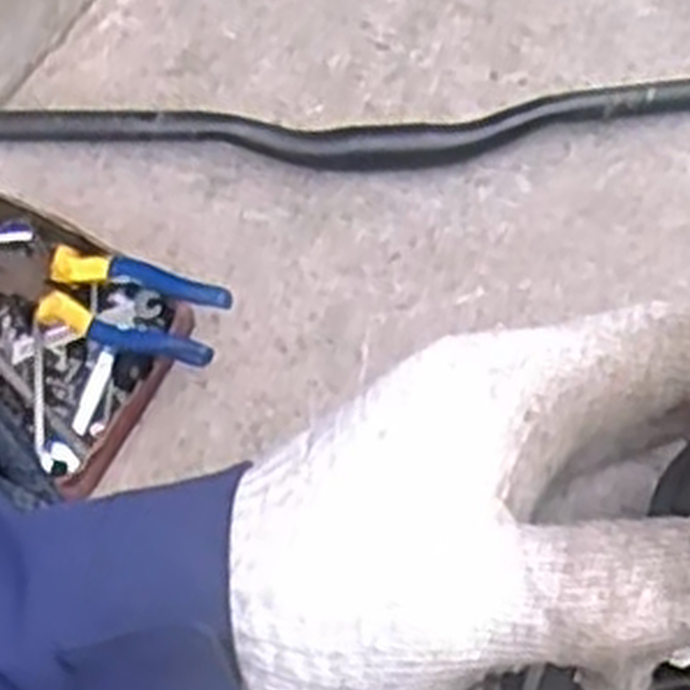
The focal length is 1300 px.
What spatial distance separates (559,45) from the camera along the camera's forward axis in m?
0.905

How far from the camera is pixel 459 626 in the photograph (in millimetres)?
267

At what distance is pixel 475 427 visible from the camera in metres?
0.286

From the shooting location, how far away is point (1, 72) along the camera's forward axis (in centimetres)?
92.5

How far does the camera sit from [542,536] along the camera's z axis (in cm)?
27.5

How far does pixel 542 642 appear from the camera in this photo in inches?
10.51

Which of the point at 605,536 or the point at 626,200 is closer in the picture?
the point at 605,536

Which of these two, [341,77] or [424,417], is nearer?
[424,417]

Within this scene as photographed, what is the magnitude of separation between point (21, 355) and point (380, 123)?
0.933 feet

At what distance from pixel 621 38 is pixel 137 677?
726mm

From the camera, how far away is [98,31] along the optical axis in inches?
36.51

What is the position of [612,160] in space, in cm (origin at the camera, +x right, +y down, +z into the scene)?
(18.2, -12.6, 88.1)

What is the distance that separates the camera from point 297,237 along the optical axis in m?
0.883

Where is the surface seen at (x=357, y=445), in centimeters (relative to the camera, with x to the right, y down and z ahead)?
(0.3, 2.2, 28.8)

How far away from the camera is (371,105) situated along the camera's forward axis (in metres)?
0.903

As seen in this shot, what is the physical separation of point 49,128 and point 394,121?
236 millimetres

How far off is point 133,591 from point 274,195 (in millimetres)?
624

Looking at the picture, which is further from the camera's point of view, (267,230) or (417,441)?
(267,230)

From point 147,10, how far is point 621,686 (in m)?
0.733

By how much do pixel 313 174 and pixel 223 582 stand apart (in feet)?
2.056

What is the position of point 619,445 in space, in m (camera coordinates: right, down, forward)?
(0.067, 0.025, 0.318)
